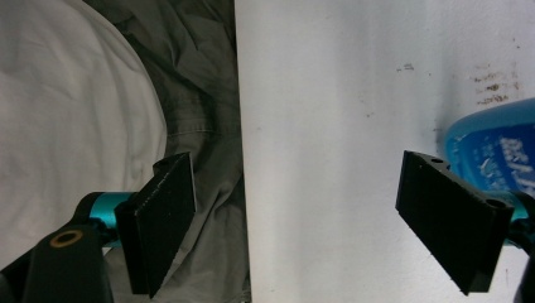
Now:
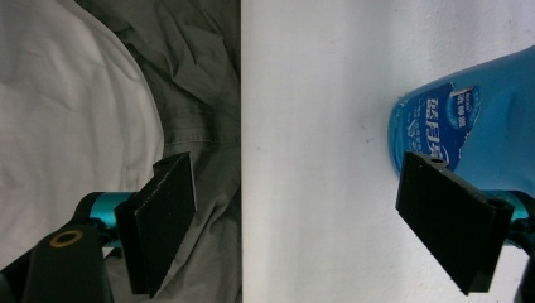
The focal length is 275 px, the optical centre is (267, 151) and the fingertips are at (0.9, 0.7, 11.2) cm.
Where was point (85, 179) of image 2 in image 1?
[90, 169]
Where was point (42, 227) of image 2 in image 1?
[48, 218]
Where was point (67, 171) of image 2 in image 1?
[72, 160]
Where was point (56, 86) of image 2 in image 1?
[57, 76]
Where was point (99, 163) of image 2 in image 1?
[103, 153]
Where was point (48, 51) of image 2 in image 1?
[48, 40]
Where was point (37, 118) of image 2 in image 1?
[40, 107]
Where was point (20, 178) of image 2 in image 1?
[26, 167]
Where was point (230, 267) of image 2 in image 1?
[236, 252]
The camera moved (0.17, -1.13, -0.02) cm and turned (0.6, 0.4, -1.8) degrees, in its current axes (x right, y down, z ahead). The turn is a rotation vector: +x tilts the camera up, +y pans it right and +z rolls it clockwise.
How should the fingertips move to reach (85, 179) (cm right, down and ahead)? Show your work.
Match in image 1: (90, 169)
Lens distortion: small
Corrected for the turn = (90, 169) rotated by (-0.6, -0.4, 1.8) degrees = (87, 166)
Disparity in y = 166 - 179 = -13 px
Pixels from centre = 166 - 151 = 15 px
Depth = (focal length * move down - pixels from centre * move ahead) / disparity = (275 * (-1.13) - 15 * (-0.02)) / (-13) = (-310.75 - (-0.3)) / (-13) = -310.45 / (-13) = 23.9 cm
Right of the camera ≈ -16.0 cm
Down from the camera ≈ 2.5 cm
From the fingertips = (right, down, depth) - fingertips = (-16.0, 2.5, 23.9) - (0.9, 0.7, 11.2) = (-16.9, 1.8, 12.7) cm
Between the fingers? no
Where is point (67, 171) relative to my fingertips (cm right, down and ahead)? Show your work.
Match in image 1: (72, 160)
Lens distortion: small
Corrected for the turn = (72, 160) rotated by (-0.6, -0.4, 1.8) degrees = (69, 157)
Disparity in y = 157 - 171 = -14 px
Pixels from centre = 157 - 151 = 6 px
Depth = (focal length * move down - pixels from centre * move ahead) / disparity = (275 * (-1.13) - 6 * (-0.02)) / (-14) = (-310.75 - (-0.12)) / (-14) = -310.63 / (-14) = 22.2 cm
Right of the camera ≈ -16.3 cm
Down from the camera ≈ 1.6 cm
From the fingertips = (right, down, depth) - fingertips = (-16.3, 1.6, 22.2) - (0.9, 0.7, 11.2) = (-17.2, 0.9, 11.0) cm
Between the fingers? no
